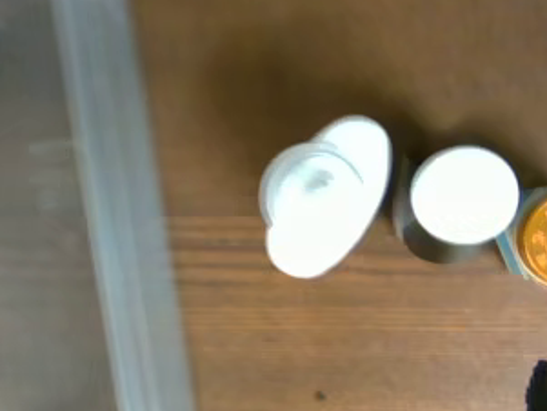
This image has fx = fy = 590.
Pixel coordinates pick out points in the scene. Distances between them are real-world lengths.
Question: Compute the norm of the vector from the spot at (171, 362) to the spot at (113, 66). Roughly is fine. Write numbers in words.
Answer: one hundred fifty-nine millimetres

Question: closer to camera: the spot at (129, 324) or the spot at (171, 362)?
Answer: the spot at (129, 324)

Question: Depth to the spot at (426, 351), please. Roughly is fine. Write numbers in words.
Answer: two hundred ninety-nine millimetres

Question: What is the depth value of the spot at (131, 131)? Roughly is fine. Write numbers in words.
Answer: three hundred three millimetres

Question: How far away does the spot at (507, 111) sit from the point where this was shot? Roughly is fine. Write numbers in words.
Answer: two hundred ninety-four millimetres

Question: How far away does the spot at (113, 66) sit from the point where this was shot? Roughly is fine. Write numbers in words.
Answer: two hundred ninety-one millimetres

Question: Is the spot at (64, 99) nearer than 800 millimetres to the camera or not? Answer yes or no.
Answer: yes

